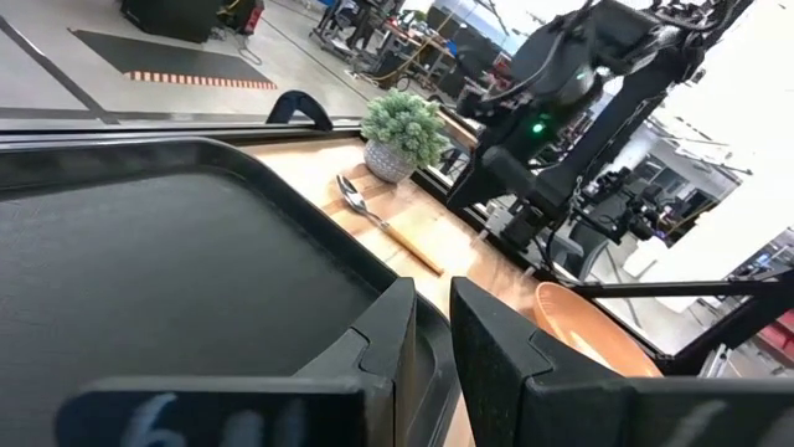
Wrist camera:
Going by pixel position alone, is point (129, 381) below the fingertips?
Yes.
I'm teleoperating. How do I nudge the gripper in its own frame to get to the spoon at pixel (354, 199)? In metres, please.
It's 0.073m left, 0.095m down and 0.427m forward in the gripper's frame.
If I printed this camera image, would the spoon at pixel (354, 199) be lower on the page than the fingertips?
No.
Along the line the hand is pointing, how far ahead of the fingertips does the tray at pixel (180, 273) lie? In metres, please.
Approx. 0.170m.
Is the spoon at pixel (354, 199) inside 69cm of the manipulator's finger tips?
Yes
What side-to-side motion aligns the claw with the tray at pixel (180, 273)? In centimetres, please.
Estimate: 17.4cm left.
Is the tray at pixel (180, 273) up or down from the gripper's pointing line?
For pointing at the tray at pixel (180, 273), the required vertical shift in the gripper frame is down.
